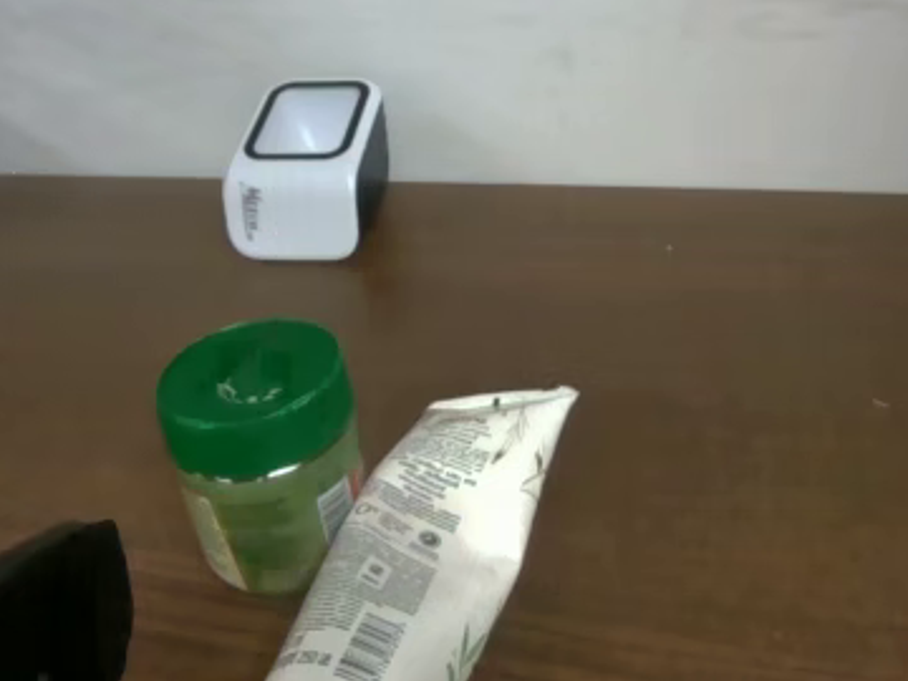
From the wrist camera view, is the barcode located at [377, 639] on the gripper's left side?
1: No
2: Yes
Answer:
2
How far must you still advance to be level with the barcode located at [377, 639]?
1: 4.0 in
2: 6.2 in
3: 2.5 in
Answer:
1
